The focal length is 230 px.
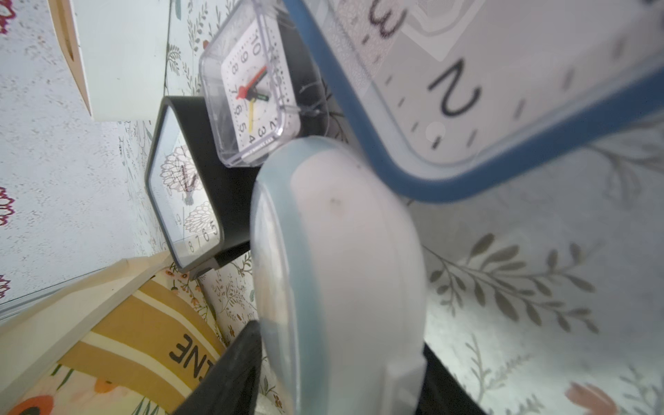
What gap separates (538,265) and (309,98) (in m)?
0.107

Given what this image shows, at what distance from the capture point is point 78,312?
0.238 metres

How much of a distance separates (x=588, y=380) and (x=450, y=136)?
0.091 m

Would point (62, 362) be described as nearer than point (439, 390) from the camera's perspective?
No

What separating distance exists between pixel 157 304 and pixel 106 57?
0.244 metres

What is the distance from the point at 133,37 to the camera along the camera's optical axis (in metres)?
0.196

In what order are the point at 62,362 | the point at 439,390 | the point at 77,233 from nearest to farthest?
the point at 439,390, the point at 62,362, the point at 77,233

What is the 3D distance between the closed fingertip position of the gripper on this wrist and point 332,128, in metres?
0.089

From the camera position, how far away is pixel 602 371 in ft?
0.240

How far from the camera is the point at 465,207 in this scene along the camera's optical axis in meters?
0.087

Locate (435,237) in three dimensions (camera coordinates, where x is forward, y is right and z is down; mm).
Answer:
(97, 45, 13)

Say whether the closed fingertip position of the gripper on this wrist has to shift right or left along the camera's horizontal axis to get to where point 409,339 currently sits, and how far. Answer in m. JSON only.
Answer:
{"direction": "right", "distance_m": 0.022}

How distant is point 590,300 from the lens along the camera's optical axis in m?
0.071

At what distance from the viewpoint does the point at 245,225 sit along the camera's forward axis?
14.5 centimetres

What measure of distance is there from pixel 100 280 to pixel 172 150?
232 millimetres

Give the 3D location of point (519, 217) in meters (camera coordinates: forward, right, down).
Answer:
(0.077, 0.063, 0.004)

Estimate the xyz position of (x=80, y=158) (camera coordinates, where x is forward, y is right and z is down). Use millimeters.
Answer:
(492, -527, -88)

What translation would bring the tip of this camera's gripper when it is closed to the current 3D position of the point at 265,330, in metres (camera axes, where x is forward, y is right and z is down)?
(-0.009, -0.024, -0.007)

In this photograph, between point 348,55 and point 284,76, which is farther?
point 284,76

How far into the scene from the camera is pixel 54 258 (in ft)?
2.029

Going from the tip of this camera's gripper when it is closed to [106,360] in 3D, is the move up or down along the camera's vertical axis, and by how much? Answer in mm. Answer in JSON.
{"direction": "down", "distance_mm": 87}

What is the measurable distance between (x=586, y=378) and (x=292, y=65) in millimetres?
153

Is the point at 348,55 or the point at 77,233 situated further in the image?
the point at 77,233

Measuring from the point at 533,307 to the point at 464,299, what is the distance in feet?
0.071

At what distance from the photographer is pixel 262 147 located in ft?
0.370

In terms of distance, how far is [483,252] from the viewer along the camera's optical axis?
0.087m

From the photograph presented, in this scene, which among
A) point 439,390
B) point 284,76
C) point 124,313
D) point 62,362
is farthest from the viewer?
point 124,313
